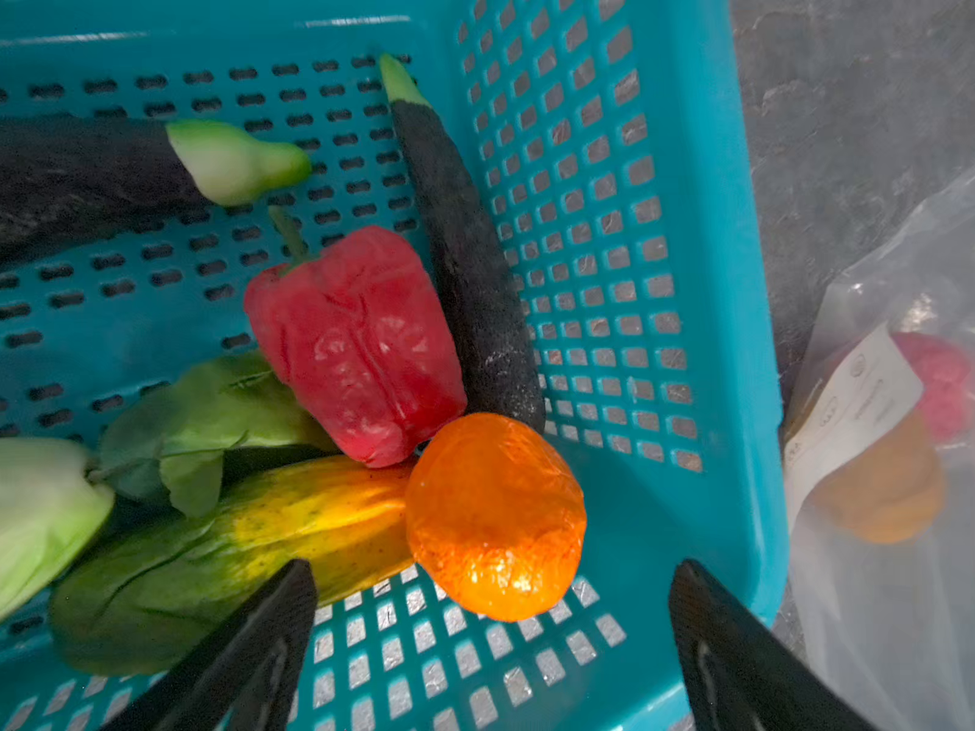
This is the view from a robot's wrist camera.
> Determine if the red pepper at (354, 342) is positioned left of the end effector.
yes
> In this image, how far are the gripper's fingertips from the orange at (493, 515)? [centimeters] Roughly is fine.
2 centimeters
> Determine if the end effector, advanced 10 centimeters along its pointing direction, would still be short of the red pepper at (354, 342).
no
